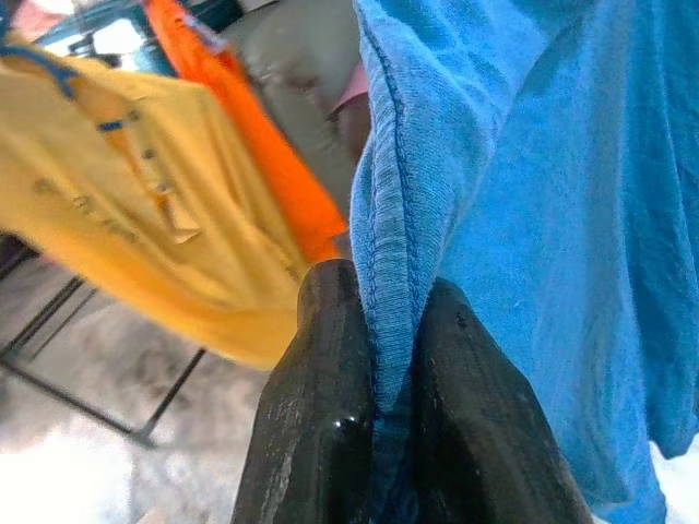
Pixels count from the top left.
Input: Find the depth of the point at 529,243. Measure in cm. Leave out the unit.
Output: 13.3
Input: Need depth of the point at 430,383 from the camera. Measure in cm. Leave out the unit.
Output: 6.3
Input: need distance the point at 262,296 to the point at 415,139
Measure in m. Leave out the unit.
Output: 0.630
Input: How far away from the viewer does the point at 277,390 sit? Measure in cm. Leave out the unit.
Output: 6.2
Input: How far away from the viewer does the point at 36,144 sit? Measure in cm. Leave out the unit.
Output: 51.0
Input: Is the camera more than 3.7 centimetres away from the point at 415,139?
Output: yep
